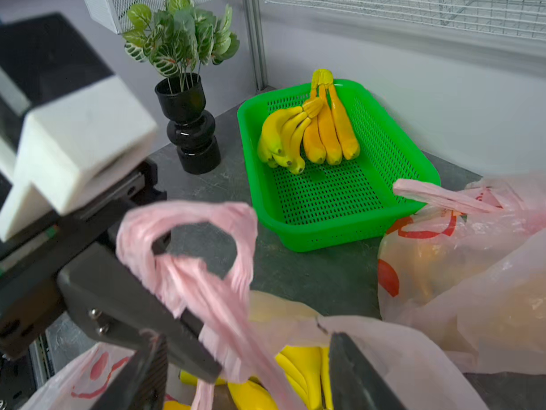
[INFO] the plastic bag @ x=512, y=272 sideways correction: 23.4 cm right
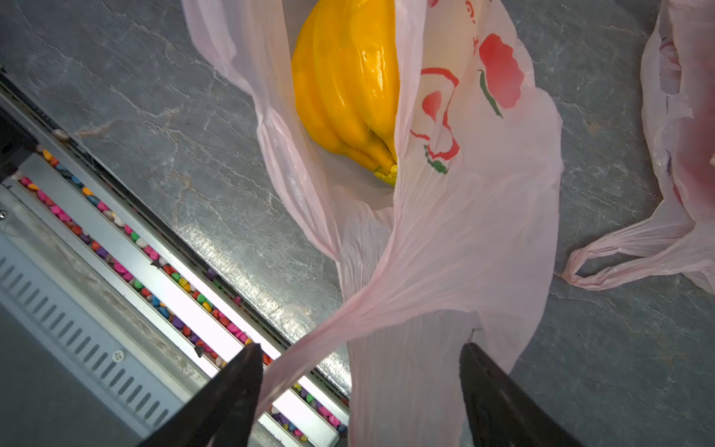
[INFO] the banana @ x=348, y=123 sideways correction: 1.0 cm left
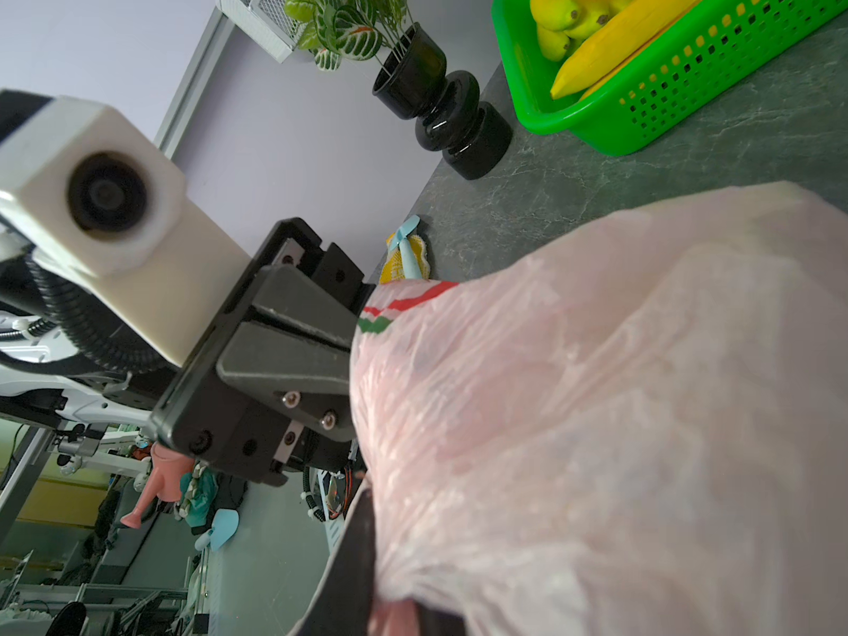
[INFO] the long yellow banana @ x=629, y=29 sideways correction: 19.0 cm right
